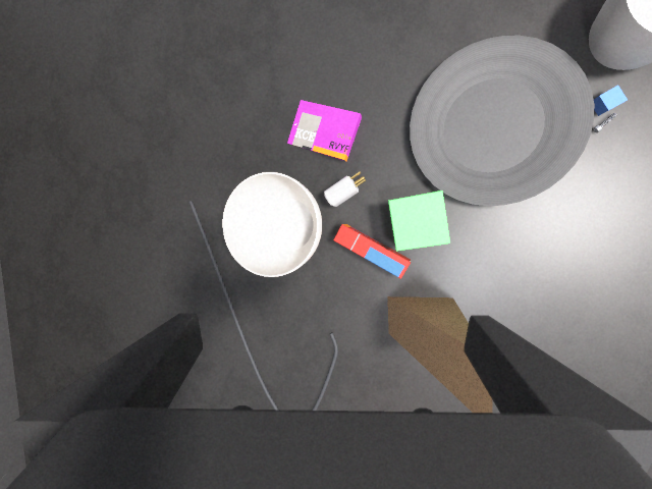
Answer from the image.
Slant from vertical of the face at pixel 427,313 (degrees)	0
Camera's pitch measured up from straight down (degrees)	16
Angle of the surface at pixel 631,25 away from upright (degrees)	2
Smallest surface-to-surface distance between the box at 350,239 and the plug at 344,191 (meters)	0.028
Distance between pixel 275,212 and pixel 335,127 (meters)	0.152
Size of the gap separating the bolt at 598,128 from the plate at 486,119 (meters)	0.014
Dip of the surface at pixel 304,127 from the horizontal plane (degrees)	9
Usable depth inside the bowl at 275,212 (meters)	0.069
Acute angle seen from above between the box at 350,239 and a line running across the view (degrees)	28
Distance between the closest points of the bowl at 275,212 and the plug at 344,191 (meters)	0.014
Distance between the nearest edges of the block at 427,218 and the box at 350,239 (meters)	0.006
